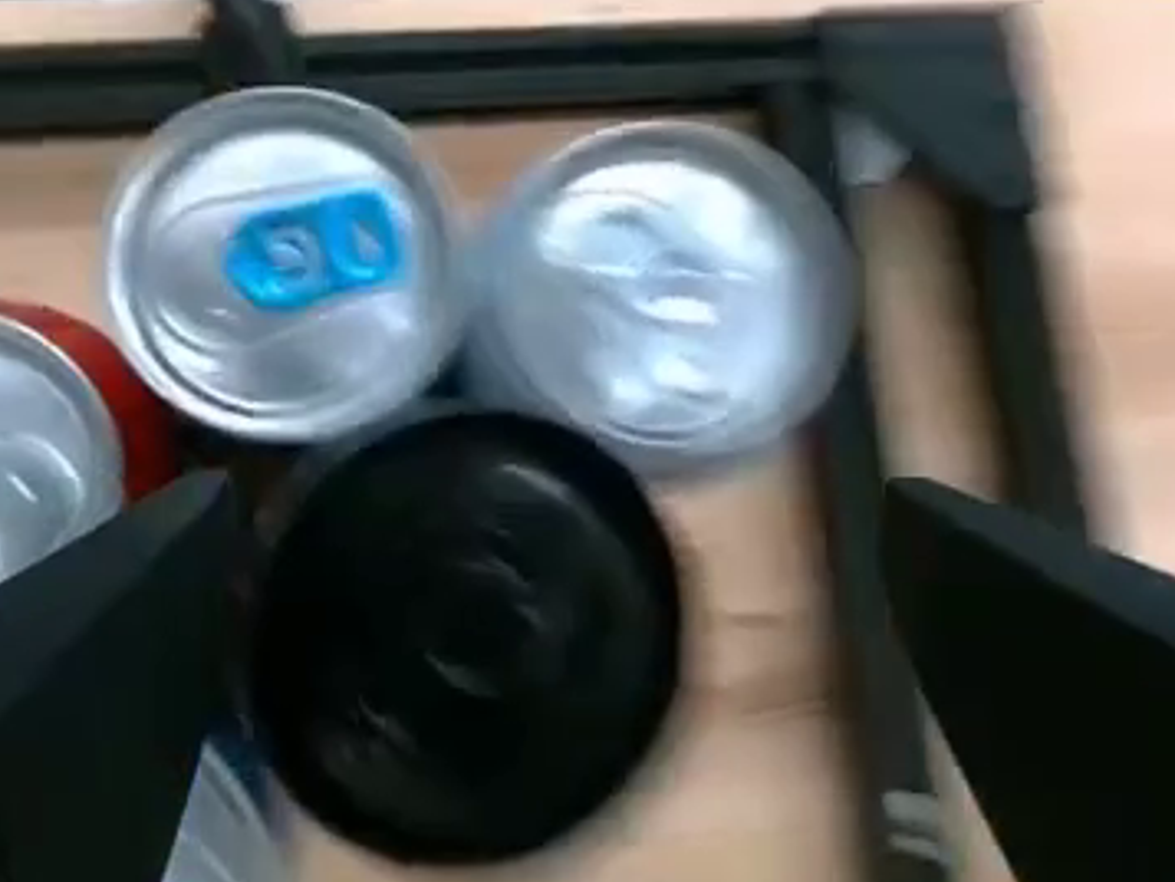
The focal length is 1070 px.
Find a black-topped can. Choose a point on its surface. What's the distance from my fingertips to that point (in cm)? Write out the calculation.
Where the fingertips would meet: at (588, 515), depth ≈ 10.9 cm
Black-topped can: at (465, 603), depth ≈ 12.8 cm
Forward = object depth - fingertip depth = 12.8 - 10.9 = 1.9 cm
Right of the fingertips ≈ -1.3 cm
Down from the fingertips ≈ 1.4 cm
Straight-line distance = √(forward² + right² + down²) = √(1.9² + (-1.3)² + 1.4²) = 2.7 cm
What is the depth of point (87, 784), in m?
0.072
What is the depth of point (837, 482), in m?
0.287
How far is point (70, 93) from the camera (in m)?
0.287
